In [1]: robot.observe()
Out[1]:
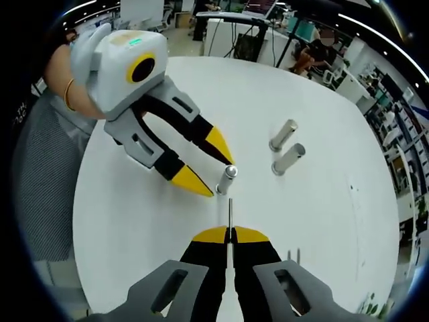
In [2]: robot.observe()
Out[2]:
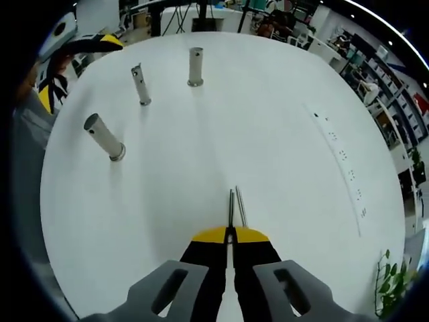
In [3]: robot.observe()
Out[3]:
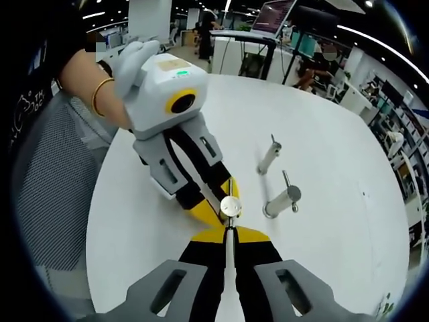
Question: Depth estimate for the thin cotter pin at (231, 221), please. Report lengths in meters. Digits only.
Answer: 0.123

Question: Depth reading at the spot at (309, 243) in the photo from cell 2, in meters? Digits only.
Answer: 0.134

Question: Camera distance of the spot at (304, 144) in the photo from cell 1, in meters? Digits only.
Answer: 0.264

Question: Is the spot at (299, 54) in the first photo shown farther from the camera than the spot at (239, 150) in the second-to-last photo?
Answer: yes

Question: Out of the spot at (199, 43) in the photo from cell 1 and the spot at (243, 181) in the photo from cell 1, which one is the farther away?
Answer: spot at (199, 43) in the photo from cell 1

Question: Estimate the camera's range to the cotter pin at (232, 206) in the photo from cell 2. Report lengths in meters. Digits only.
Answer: 0.141

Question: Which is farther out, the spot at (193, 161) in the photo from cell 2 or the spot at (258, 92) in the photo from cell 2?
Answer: spot at (258, 92) in the photo from cell 2

